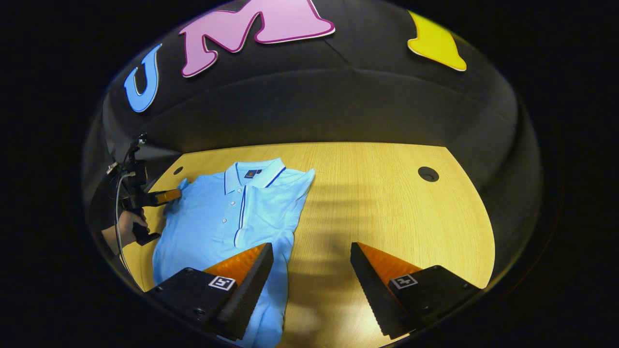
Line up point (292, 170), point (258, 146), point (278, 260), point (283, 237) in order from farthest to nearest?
point (258, 146)
point (292, 170)
point (283, 237)
point (278, 260)

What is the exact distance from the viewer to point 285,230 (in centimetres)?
23.1

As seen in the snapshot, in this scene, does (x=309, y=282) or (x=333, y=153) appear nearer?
(x=309, y=282)

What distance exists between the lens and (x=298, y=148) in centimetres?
43.2

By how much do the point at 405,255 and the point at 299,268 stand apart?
0.151m

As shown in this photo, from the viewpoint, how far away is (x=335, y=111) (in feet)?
1.071

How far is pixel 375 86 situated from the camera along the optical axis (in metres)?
0.245

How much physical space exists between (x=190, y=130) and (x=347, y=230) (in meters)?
0.589

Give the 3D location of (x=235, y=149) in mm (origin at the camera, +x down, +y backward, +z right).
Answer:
(-112, -487, -262)

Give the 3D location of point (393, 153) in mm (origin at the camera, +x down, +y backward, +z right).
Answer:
(-66, -336, 204)

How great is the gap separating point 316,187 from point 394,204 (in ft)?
0.490

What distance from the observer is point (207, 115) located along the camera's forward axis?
13.60 inches

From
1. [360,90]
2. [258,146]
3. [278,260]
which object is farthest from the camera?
[258,146]

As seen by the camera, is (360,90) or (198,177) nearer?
(360,90)

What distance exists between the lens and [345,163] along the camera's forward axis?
1.129ft

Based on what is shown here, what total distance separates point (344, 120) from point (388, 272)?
35.8cm

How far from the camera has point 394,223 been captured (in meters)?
0.206

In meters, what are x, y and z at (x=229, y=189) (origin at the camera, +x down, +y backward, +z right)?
(0.033, -0.339, -0.197)

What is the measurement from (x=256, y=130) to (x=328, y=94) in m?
0.239

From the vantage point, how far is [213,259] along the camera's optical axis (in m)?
0.198

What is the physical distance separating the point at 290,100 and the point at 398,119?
0.856 feet

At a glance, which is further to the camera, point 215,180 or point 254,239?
point 215,180

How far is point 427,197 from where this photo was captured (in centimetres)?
22.4
